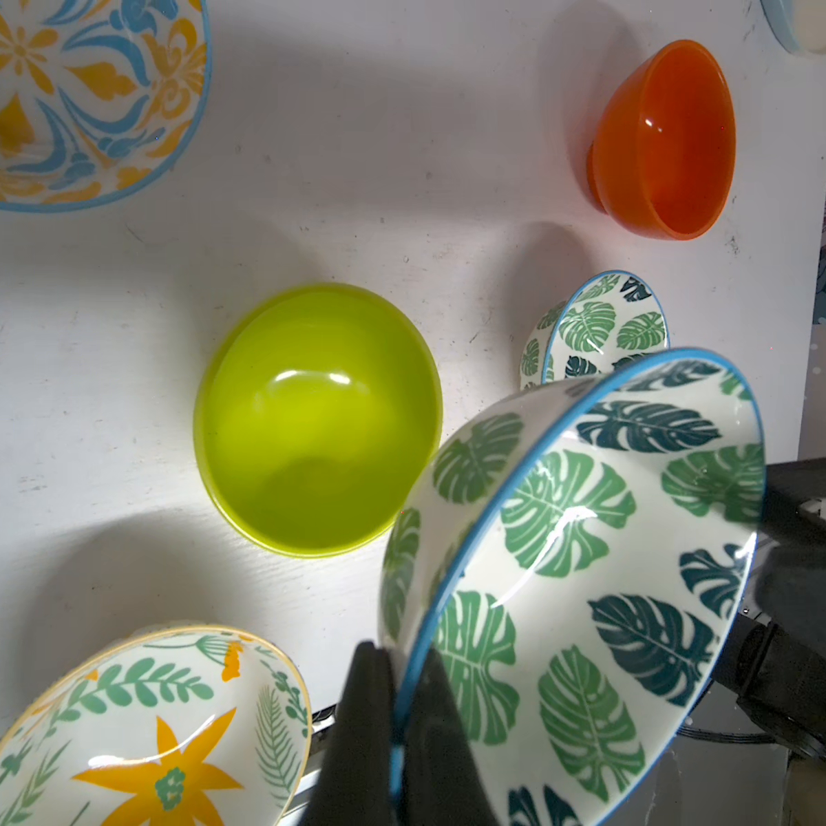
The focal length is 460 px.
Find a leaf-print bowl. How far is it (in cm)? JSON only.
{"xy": [168, 732], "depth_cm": 23.0}
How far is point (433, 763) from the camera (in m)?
0.065
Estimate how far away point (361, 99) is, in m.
0.246
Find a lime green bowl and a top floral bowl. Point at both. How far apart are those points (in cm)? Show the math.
Lime green bowl: pixel (320, 394), depth ≈ 24.0 cm
Top floral bowl: pixel (31, 107), depth ≈ 17.8 cm
Gap across the image ≈ 14.3 cm
Depth gap = 24.0 - 17.8 = 6.2 cm
Straight-line distance = √(gap across the image² + depth gap²) = √(14.3² + 6.2²) = 15.6 cm
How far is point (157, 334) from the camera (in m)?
0.213
